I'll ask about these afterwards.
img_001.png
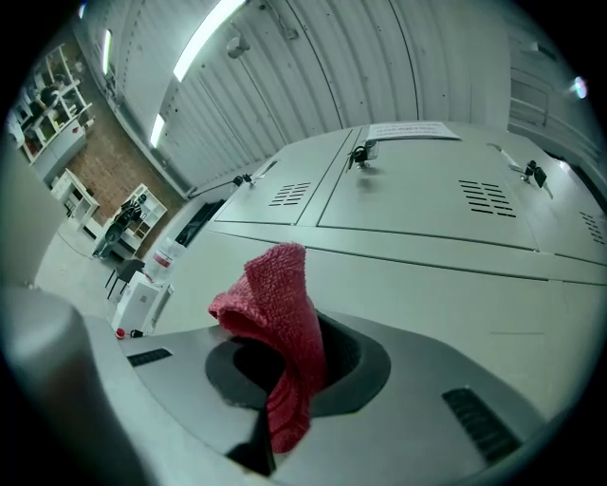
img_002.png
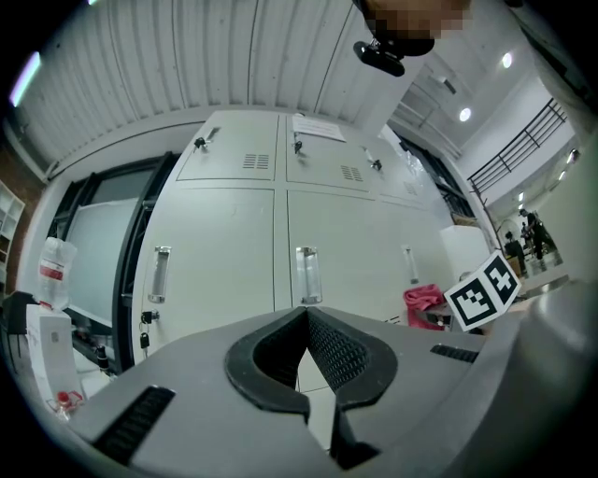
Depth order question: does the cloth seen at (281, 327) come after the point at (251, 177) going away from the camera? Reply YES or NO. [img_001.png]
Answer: NO
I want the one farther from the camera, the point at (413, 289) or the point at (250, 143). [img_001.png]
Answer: the point at (250, 143)
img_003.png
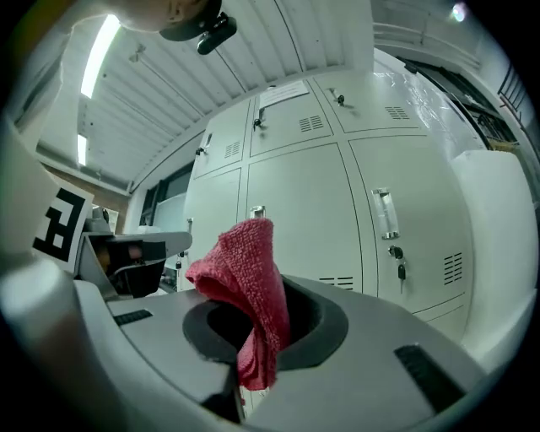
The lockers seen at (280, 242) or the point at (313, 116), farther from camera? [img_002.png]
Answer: the point at (313, 116)
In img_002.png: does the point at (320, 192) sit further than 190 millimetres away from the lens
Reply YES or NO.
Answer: YES
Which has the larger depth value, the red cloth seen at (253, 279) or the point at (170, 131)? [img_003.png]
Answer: the point at (170, 131)
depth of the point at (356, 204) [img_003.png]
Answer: 239 millimetres
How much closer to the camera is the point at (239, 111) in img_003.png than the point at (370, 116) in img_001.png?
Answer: 486 millimetres
